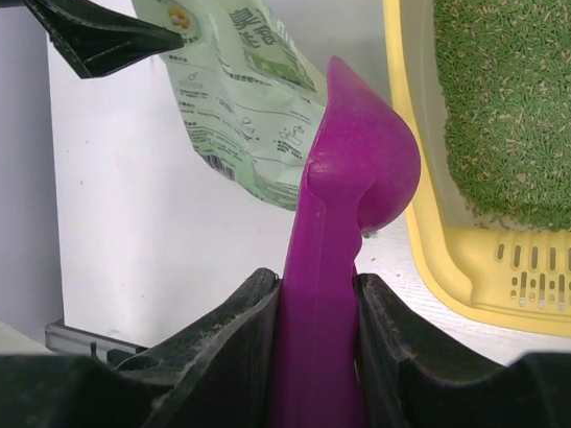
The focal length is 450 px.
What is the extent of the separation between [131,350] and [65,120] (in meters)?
0.401

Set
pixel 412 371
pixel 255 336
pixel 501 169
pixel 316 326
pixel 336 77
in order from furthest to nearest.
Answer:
1. pixel 501 169
2. pixel 336 77
3. pixel 316 326
4. pixel 255 336
5. pixel 412 371

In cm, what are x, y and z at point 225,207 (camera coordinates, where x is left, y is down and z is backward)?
(7.6, -0.9, -60.2)

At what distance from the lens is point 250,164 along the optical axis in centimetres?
47.4

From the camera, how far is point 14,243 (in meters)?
0.829

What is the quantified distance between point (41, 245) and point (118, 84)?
1.181ft

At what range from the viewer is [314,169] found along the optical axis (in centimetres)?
15.9

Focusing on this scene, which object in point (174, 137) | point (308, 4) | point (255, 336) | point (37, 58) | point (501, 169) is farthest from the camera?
point (37, 58)

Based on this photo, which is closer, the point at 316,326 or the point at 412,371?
the point at 412,371

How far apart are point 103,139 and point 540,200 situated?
2.081 feet

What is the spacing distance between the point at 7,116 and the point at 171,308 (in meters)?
0.458

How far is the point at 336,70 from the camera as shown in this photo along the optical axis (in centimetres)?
21.1

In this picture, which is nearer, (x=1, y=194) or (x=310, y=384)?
(x=310, y=384)

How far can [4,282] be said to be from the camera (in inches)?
32.23

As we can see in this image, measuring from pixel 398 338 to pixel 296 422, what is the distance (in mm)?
33

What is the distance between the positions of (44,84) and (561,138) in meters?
0.860

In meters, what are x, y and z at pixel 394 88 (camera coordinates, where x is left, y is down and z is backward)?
(-0.078, -0.090, -0.316)

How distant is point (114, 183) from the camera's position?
73.2cm

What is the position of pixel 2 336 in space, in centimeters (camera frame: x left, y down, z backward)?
(27.4, 12.0, -45.8)

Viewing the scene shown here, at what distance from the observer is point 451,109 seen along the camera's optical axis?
41.9 centimetres

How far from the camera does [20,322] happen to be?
0.841 m

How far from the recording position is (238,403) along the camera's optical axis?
2.84 inches

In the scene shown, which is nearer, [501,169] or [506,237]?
[506,237]
